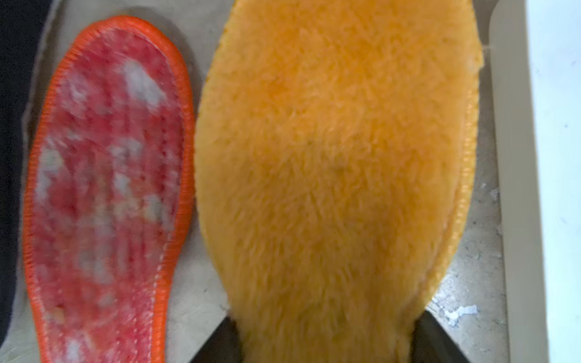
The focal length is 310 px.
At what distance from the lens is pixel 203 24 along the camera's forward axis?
0.474ft

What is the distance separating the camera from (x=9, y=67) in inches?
5.99

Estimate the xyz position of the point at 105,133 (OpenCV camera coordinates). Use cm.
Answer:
(-8.1, -2.1, 14.9)

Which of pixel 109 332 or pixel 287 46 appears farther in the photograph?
pixel 109 332

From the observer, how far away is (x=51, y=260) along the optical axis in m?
0.157

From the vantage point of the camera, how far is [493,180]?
129 mm

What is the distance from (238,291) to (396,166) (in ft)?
0.176

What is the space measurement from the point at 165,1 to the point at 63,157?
3.15 inches

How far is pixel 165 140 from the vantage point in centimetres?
14.5

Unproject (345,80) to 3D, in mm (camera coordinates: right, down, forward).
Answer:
(15, -25, 78)

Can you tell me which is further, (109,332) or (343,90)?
(109,332)

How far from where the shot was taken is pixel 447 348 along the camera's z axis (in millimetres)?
75

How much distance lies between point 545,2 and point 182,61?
6.33 inches

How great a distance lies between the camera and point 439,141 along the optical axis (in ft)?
0.248

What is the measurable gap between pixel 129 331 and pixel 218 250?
0.100 metres

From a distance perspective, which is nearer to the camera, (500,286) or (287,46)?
(287,46)

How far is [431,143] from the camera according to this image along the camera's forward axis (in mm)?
76
